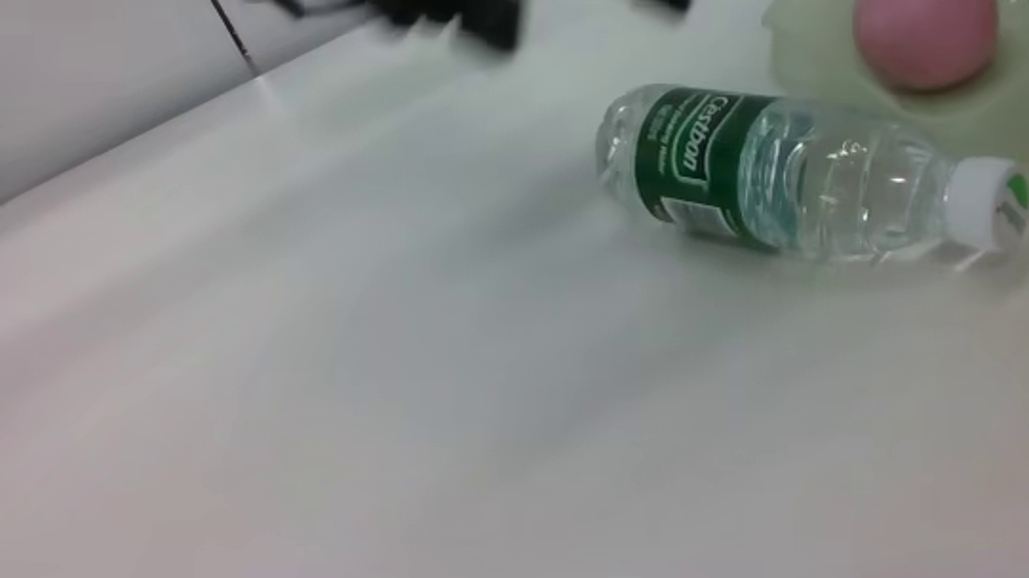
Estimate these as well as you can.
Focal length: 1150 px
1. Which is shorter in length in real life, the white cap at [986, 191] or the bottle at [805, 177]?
The white cap
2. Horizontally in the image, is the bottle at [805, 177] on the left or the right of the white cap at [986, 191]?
Left
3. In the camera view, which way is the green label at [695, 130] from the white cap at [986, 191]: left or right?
Left
